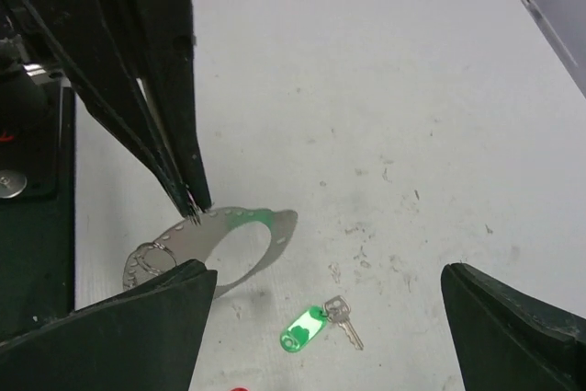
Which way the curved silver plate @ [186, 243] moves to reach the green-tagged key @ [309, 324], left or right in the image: right.
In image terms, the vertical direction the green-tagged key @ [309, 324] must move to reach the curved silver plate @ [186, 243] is up.
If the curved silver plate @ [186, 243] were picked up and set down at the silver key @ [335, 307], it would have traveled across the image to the right.
